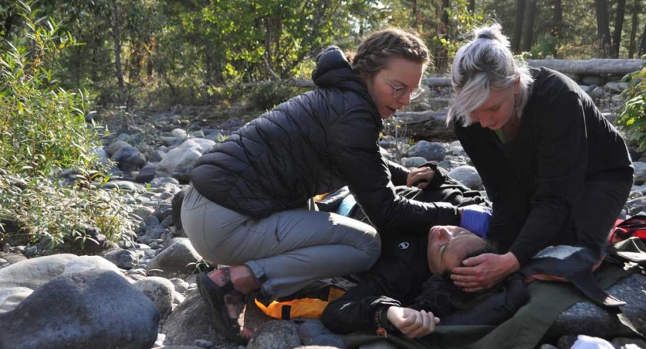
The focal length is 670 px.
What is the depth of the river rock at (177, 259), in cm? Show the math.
Endpoints: (150, 270), (184, 237)
Physical size ≈ 34.1 cm
Apparent size = √((184 - 150)² + (270 - 237)²) = 47 px
Distance from the camera = focal length · physical size / apparent size = 670 · 34.1 / 47 = 486.1 cm
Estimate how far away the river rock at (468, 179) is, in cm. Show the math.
Endpoints: (450, 170), (483, 190)
Physical size ≈ 36.9 cm
Apparent size = √((483 - 450)² + (190 - 170)²) = 39 px
Distance from the camera = focal length · physical size / apparent size = 670 · 36.9 / 39 = 633.9 cm
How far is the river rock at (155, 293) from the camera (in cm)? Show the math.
Endpoints: (138, 279), (168, 315)
Physical size ≈ 27.5 cm
Apparent size = √((168 - 138)² + (315 - 279)²) = 47 px
Distance from the camera = focal length · physical size / apparent size = 670 · 27.5 / 47 = 392.0 cm
